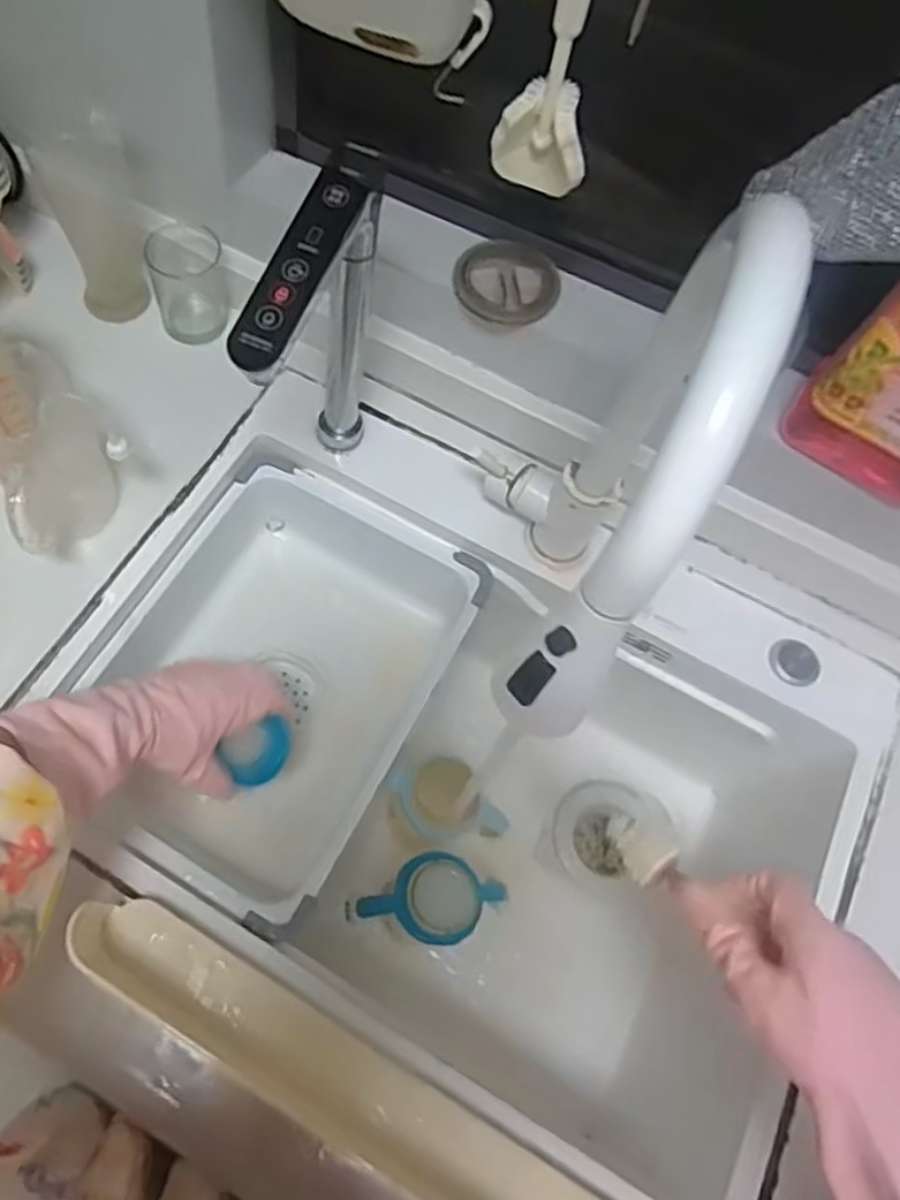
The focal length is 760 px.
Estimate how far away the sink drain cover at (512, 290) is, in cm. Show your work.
Endpoints: (451, 283), (560, 283)
Physical size ≈ 8.6 cm
Size in pixels = 560 - 451 = 109 px
Distance = focal length · physical size / size in pixels = 760 · 8.6 / 109 = 60.0 cm
